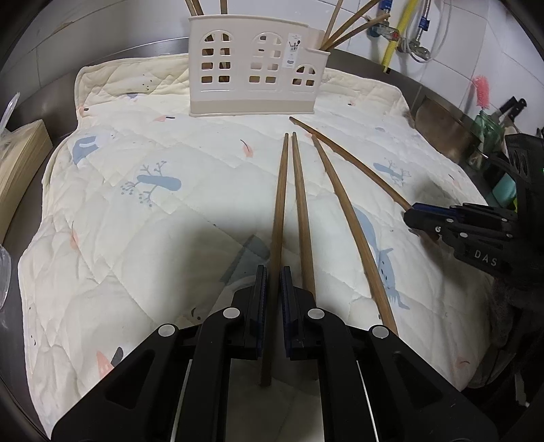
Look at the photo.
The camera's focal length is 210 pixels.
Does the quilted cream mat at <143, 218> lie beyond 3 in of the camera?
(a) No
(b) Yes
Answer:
b
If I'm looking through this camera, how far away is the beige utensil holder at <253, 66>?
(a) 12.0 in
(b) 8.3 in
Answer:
b
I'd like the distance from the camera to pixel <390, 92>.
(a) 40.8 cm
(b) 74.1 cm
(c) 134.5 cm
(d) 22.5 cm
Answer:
a
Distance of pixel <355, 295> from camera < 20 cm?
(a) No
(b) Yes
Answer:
b
